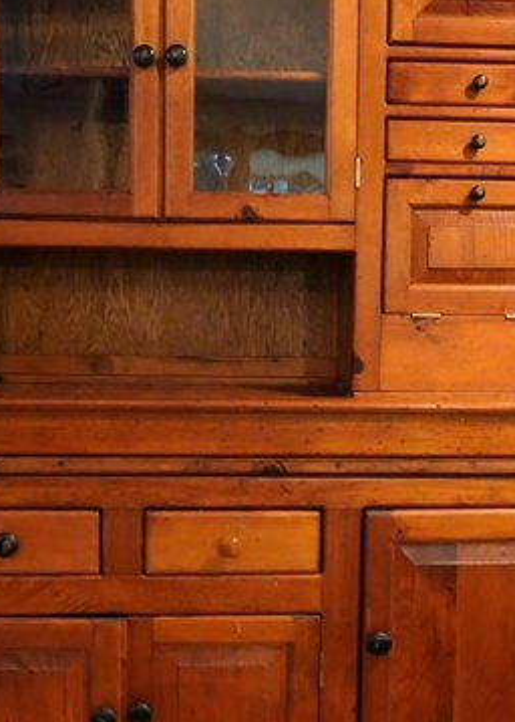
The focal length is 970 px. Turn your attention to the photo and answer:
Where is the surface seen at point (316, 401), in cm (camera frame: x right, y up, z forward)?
(9, -6, 154)

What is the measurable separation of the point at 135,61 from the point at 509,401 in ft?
2.72

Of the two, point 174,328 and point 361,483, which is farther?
point 174,328

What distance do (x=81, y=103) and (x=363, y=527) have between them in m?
0.85

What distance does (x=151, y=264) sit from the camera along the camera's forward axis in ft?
6.35

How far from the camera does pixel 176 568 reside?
5.05ft

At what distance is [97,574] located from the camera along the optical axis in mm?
1538

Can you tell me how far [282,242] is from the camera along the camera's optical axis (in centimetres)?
163

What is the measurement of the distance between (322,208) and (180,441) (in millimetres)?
457

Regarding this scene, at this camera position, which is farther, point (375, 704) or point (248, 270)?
point (248, 270)

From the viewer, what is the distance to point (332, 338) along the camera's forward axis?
6.39 ft

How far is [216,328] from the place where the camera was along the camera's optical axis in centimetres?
195

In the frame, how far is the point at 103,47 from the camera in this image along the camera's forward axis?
164cm

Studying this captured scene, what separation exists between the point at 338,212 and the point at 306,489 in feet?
1.53

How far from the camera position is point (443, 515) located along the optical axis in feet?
5.13

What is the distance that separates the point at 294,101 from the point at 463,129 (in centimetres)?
29

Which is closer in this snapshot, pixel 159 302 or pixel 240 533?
pixel 240 533

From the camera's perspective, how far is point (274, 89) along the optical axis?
5.42ft

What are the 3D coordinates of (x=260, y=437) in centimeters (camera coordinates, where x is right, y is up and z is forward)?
(0, -12, 153)

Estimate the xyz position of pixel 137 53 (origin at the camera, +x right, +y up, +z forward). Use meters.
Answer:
(-0.19, 0.50, 1.60)

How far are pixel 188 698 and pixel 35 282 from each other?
2.81 feet
